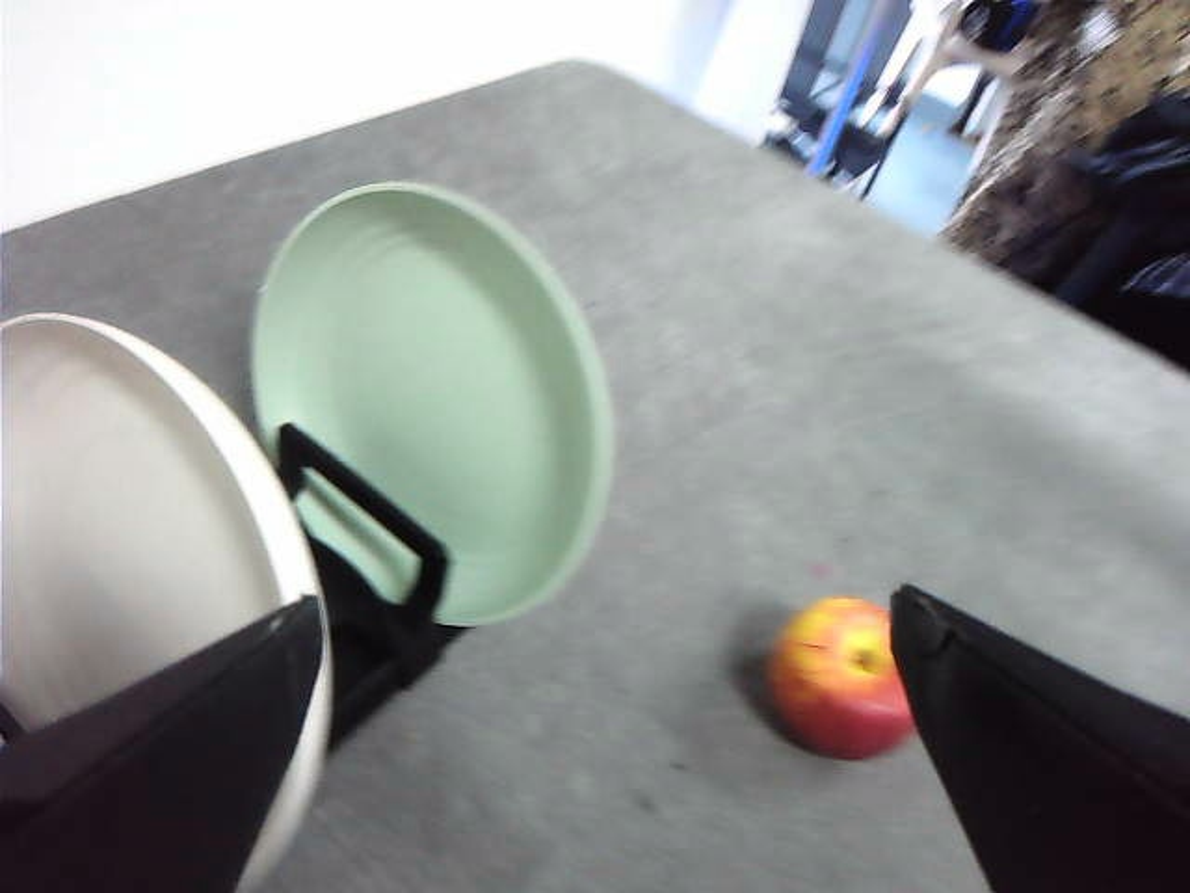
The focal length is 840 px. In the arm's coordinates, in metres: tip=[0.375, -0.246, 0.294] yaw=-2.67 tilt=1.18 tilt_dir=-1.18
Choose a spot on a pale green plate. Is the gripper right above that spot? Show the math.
Pale green plate: at (419, 339)
Going straight down, the gripper lands: below the picture
Gap right in the picture: about -0.065 m
Gap up in the picture: about 0.254 m
Picture right, in the arm's axes = (cos(yaw), sin(yaw)) = (cos(-2.67), sin(-2.67)) = (-0.891, -0.454)
Picture up, in the arm's axes = (-sin(yaw), cos(yaw)) = (0.454, -0.891)
Move = gap right * picture right + gap up * picture up = -0.065 * (-0.891, -0.454) + 0.254 * (0.454, -0.891) = (0.173, -0.197) m
Target = tip + move = (0.375, -0.246) + (0.173, -0.197) = (0.548, -0.443) m
Distance to move = sqrt(0.173^2 + (-0.197)^2) = 0.262 m
Lined up (within 0.02 m)? 0.262 >= 0.02, so no
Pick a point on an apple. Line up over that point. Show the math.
Apple: at (841, 698)
Going straight down, the gripper lands: below the picture
Gap right in the picture: about 0.148 m
Gap up in the picture: about 0.133 m
Picture right, in the arm's axes = (cos(yaw), sin(yaw)) = (cos(-2.67), sin(-2.67)) = (-0.891, -0.454)
Picture up, in the arm's axes = (-sin(yaw), cos(yaw)) = (0.454, -0.891)
Move = gap right * picture right + gap up * picture up = 0.148 * (-0.891, -0.454) + 0.133 * (0.454, -0.891) = (-0.071, -0.186) m
Target = tip + move = (0.375, -0.246) + (-0.071, -0.186) = (0.304, -0.432) m
Distance to move = sqrt((-0.071)^2 + (-0.186)^2) = 0.199 m
Already lined up (within 0.02 m)? 0.199 >= 0.02, so no
